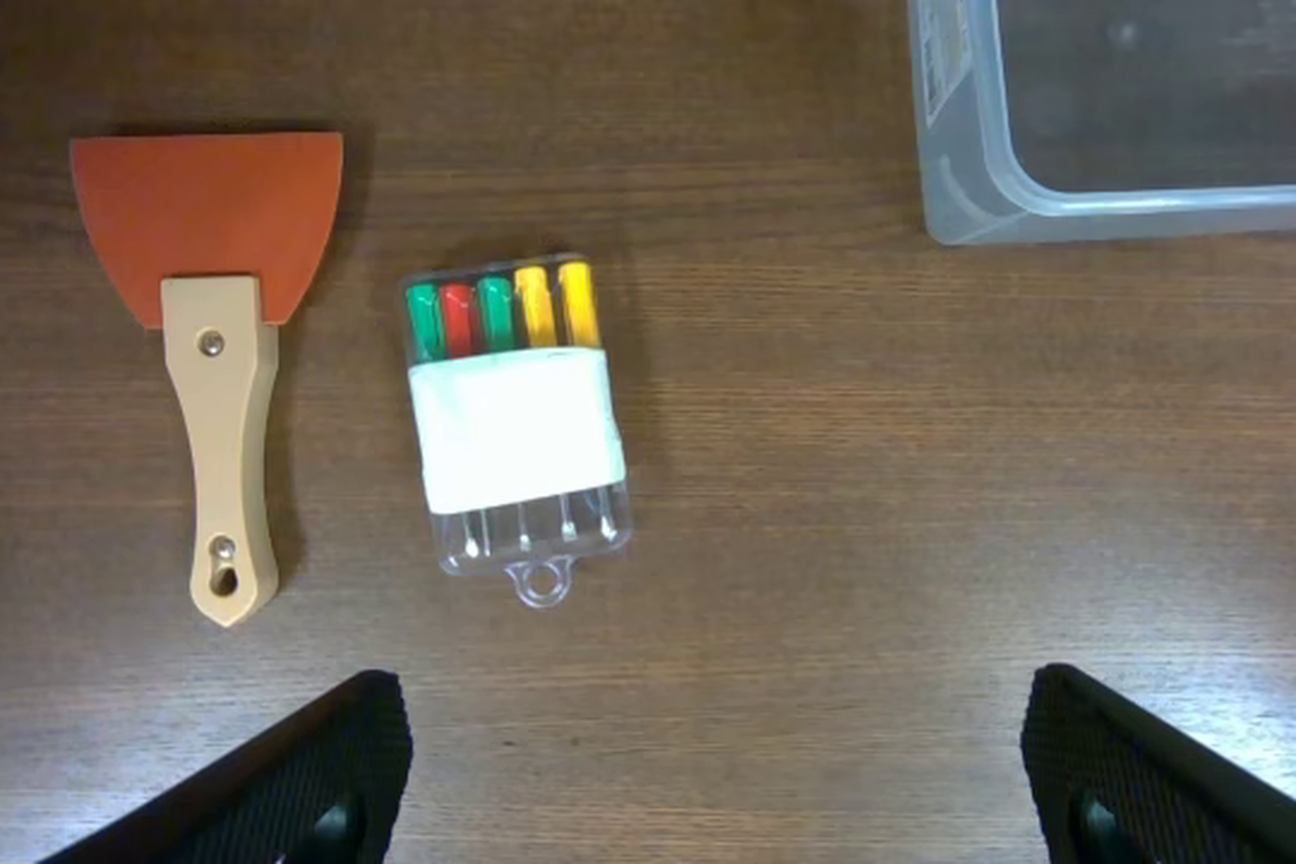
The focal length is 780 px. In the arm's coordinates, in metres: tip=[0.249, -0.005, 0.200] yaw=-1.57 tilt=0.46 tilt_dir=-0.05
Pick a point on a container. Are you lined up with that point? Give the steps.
Container: at (1201, 212)
Where the gripper would land: (703, 521)
Error right in the image ≈ 0.149 m
Error up in the image ≈ 0.104 m
Image right, in the arm's axes = (cos(yaw), sin(yaw)) = (cos(-1.57), sin(-1.57)) = (0.001, -1.000)
Image up, in the arm's axes = (-sin(yaw), cos(yaw)) = (1.000, 0.001)
Move = error right · image right + error up · image up = 0.149 · (0.001, -1.000) + 0.104 · (1.000, 0.001) = (0.104, -0.149) m
Target = tip + move = (0.249, -0.005) + (0.104, -0.149) = (0.353, -0.154) m
Length of the move = √(0.104² + (-0.149)²) = 0.182 m
Lined up (within 0.02 m)? 0.182 ≥ 0.02, so no
